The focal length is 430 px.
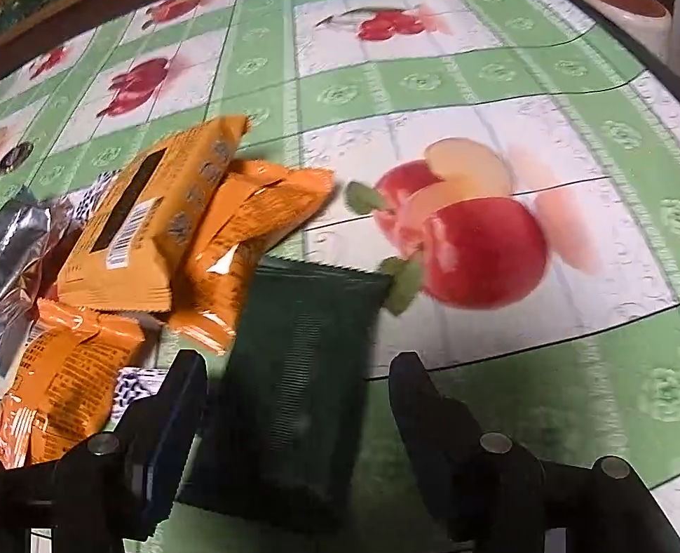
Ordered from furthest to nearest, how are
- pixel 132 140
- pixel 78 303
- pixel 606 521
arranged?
pixel 132 140, pixel 78 303, pixel 606 521

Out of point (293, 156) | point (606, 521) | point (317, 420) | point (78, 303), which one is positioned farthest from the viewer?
point (293, 156)

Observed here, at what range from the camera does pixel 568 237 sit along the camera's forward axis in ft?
0.505

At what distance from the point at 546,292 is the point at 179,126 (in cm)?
22.5

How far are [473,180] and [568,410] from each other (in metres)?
0.104

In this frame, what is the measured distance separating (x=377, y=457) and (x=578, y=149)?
0.164 meters

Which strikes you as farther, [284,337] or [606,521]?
[284,337]

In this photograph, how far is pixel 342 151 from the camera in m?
0.201

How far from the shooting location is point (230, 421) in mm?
127

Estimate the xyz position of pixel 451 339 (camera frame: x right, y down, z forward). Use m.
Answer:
(0.037, 0.021, 0.140)

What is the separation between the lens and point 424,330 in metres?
0.143

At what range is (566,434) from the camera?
0.114m

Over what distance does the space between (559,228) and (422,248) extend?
58 millimetres

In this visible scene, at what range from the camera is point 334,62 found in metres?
0.253

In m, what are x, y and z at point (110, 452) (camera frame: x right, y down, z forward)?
(-0.043, 0.035, 0.070)

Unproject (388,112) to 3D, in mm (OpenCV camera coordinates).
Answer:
(26, -85, 214)

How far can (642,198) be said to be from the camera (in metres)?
0.157

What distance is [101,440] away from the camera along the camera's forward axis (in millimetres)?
74

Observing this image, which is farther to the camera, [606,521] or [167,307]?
[167,307]

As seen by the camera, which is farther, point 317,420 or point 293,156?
point 293,156

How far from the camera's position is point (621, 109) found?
0.624ft

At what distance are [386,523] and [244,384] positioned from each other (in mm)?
62

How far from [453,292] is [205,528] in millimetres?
114
